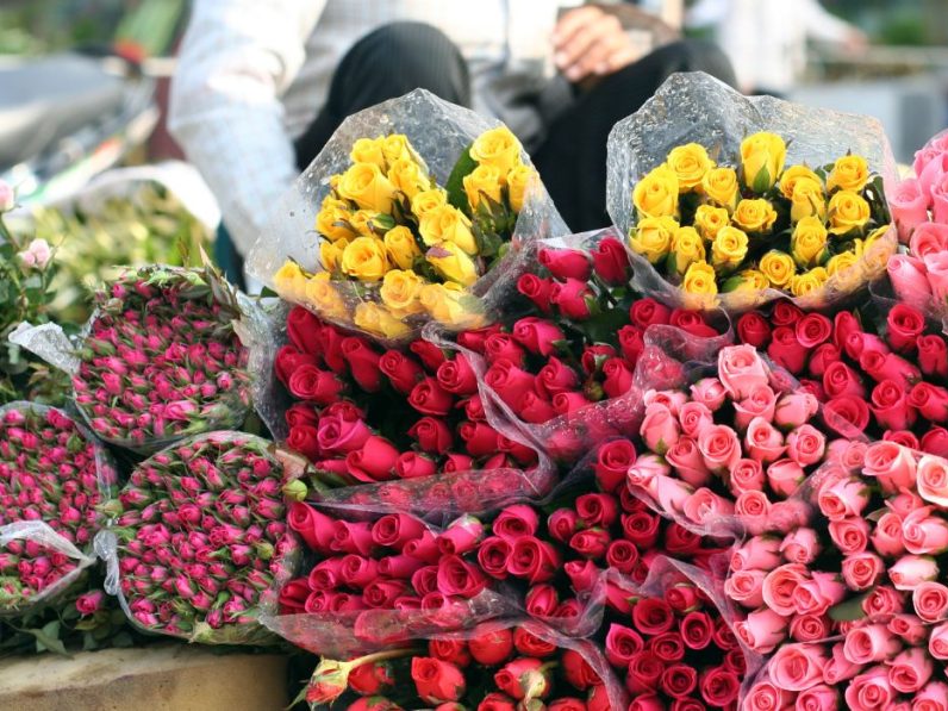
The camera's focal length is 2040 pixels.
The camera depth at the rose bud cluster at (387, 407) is 1.54 metres.
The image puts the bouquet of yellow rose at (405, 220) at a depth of 1.51 metres.
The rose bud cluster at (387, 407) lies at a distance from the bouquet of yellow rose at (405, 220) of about 0.14 metres.
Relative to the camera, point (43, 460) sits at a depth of 1.60 metres.
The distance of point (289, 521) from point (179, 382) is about 0.17 metres.
